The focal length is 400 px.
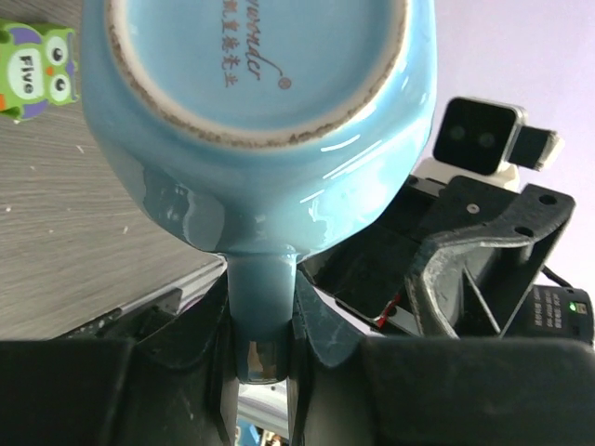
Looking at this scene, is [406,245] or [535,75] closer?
[406,245]

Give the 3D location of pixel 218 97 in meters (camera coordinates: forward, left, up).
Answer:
(0.063, 0.012, 0.020)

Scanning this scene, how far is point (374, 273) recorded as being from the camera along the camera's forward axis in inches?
8.53

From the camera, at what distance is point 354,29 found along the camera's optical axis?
0.066 metres

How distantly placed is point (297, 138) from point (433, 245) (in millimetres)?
89

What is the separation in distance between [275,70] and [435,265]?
99 millimetres

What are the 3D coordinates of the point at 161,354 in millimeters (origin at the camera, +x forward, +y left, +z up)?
(69, 24, -23)

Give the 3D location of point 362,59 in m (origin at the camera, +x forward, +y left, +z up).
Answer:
(0.066, -0.010, 0.027)

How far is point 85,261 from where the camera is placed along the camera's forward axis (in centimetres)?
36.7

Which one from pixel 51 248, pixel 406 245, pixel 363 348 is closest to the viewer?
pixel 363 348

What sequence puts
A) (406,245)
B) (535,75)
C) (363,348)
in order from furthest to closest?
1. (535,75)
2. (406,245)
3. (363,348)

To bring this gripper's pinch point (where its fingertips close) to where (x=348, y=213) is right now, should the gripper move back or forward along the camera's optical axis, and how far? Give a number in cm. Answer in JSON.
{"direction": "back", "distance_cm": 6.8}

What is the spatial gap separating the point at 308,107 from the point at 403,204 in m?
0.193

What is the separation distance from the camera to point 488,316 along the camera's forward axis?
180 millimetres

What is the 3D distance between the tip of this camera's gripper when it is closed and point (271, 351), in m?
0.050

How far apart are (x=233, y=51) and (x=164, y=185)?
0.025 metres

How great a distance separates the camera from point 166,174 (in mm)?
67

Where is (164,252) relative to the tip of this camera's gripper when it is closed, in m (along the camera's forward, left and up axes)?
(0.386, 0.168, -0.021)

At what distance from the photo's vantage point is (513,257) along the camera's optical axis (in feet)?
0.634

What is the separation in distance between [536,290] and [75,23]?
35.6 centimetres

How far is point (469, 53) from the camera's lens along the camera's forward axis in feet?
2.374

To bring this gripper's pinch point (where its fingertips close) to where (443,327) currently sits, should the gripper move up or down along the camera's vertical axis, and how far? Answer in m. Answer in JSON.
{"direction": "down", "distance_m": 0.019}

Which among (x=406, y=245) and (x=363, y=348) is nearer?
(x=363, y=348)

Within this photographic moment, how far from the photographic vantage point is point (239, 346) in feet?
0.331

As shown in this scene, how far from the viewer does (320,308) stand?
0.101 m

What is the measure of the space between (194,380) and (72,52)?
269 millimetres
